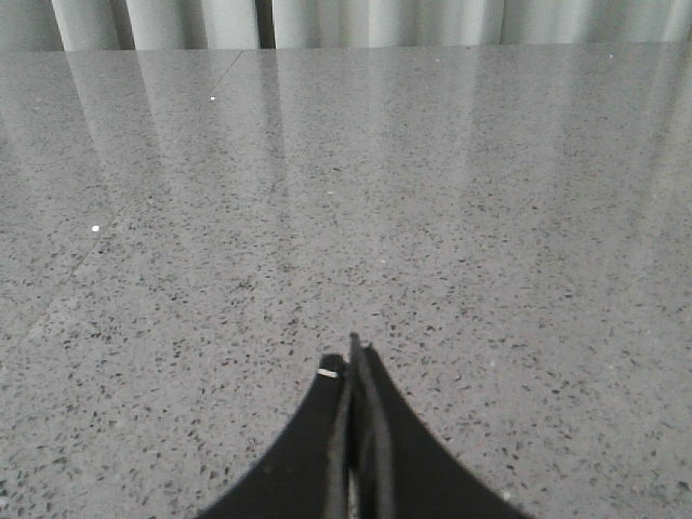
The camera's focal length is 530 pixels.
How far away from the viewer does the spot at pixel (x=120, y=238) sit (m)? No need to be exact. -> 0.28 m
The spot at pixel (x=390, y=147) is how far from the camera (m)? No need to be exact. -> 0.38 m
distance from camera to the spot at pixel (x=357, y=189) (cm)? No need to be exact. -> 33 cm
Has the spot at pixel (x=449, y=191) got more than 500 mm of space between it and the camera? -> no
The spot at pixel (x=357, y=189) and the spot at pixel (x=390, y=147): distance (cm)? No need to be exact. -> 7 cm
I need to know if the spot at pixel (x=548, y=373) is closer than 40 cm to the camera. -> yes
